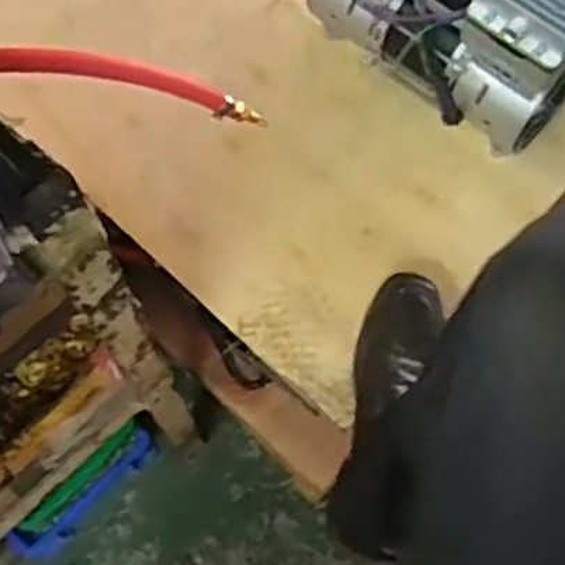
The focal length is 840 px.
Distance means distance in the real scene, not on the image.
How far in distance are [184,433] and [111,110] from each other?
0.382 metres

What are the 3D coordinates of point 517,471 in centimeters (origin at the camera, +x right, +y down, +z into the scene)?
(12.1, 9.6, 43.3)

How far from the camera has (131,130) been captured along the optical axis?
922 mm

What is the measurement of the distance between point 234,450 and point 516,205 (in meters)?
0.502

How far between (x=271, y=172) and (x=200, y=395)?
0.360m

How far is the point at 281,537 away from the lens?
1.121 m

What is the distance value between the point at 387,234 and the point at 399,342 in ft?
0.499

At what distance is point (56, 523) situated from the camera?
111.7 centimetres

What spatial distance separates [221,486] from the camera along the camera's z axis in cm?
114.5

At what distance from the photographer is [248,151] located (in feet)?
3.031

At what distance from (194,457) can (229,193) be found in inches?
16.29

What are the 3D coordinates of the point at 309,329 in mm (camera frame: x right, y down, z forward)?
(29, 48, 876)

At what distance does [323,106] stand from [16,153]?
50.6 cm

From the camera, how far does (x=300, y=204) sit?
918mm

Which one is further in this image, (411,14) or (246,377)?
(246,377)

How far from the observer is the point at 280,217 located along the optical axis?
91.1 centimetres

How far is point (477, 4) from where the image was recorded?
30.97 inches

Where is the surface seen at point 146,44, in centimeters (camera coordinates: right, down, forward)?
(-16.7, -29.5, 103.1)

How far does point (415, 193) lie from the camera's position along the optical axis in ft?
3.066
